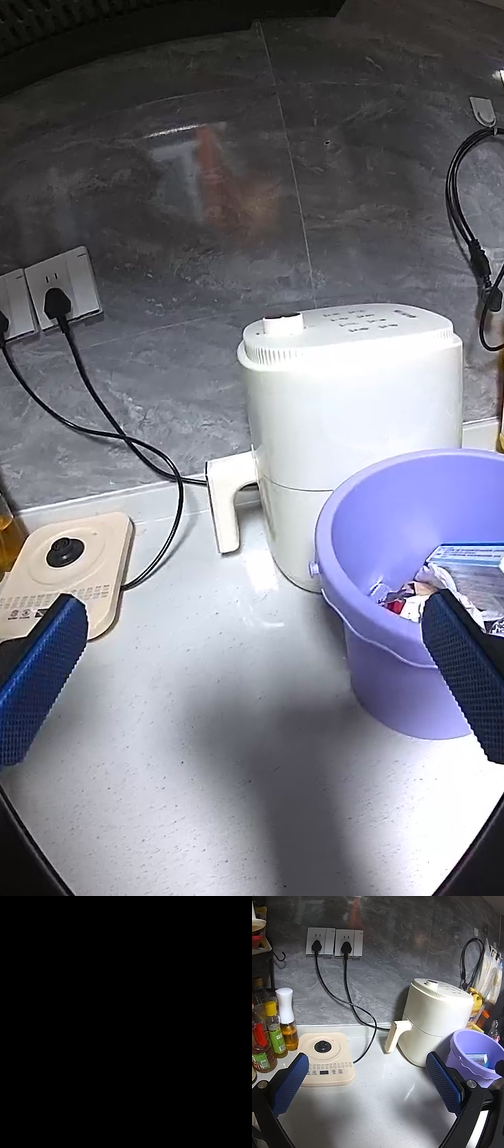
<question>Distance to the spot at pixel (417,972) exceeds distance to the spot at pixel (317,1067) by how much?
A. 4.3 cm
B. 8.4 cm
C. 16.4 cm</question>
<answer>C</answer>
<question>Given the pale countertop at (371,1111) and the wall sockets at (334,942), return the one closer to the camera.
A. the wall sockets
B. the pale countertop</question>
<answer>B</answer>
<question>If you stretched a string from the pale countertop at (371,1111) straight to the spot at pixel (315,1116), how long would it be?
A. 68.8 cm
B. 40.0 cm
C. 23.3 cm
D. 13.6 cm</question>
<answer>D</answer>
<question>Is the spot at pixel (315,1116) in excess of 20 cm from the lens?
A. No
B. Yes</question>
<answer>B</answer>
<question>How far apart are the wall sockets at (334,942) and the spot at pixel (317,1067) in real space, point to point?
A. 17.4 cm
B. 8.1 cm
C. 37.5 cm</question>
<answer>C</answer>
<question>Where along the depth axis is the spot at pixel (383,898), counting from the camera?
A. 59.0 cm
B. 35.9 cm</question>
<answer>B</answer>
